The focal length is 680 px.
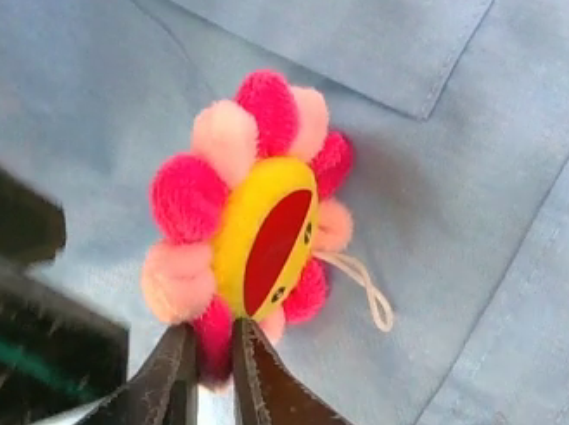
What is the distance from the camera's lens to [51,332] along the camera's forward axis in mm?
94

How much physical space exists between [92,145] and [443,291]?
0.10m

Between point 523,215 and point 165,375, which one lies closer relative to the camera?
point 165,375

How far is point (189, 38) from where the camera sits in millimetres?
186

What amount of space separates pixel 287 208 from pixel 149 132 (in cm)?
6.5

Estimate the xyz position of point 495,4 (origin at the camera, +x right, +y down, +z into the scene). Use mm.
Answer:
(46, -45, 153)

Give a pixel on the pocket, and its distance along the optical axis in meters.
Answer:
[263, 16], 0.177 meters

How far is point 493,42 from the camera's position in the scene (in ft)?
0.50

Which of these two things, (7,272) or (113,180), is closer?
(7,272)

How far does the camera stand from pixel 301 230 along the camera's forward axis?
5.83 inches

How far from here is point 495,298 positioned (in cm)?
15.3

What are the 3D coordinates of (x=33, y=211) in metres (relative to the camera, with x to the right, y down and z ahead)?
(-0.051, 0.000, 0.135)

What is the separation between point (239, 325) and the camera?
0.14 metres

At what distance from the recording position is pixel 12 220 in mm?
133

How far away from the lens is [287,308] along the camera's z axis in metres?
0.16

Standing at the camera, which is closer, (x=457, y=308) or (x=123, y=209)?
(x=457, y=308)

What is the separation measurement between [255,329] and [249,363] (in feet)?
0.07

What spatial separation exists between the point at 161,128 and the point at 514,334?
4.14 inches

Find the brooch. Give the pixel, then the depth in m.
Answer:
(255, 230), 0.136 m
